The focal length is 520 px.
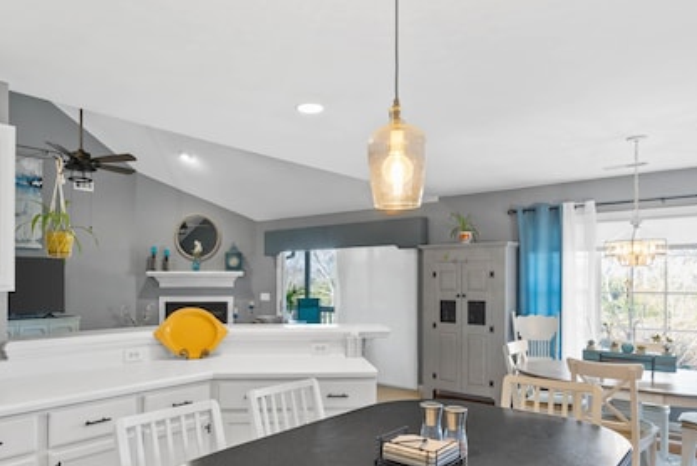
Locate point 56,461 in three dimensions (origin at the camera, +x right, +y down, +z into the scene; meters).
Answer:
(-1.22, 0.95, 2.02)

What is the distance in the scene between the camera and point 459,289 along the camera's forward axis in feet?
19.2

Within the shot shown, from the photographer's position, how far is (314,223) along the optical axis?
25.7 feet

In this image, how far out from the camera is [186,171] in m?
7.40

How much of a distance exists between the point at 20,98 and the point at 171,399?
17.9ft

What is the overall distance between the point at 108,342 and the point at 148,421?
4.84 ft

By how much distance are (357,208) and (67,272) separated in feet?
12.9

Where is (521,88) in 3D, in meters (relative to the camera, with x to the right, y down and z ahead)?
(0.90, -0.75, 2.90)

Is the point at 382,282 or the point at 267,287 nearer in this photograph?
the point at 382,282

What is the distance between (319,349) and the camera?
10.9ft

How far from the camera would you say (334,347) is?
3.37m

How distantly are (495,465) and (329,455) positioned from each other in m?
0.47

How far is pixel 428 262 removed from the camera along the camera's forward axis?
610 cm

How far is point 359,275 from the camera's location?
6.53 meters

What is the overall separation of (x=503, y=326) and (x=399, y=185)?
4390 mm

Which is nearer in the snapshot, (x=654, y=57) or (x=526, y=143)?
(x=654, y=57)

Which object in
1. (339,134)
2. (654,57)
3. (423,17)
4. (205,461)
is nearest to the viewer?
(205,461)

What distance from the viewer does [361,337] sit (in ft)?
11.1

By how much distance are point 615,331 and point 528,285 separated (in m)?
0.90

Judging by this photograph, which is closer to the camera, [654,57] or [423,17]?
[423,17]

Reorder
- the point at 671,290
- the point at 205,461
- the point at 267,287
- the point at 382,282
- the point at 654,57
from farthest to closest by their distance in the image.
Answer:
the point at 267,287
the point at 382,282
the point at 671,290
the point at 654,57
the point at 205,461

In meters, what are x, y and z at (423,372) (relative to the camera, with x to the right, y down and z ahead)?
(0.86, 1.65, 6.10)

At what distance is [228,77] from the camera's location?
267 centimetres
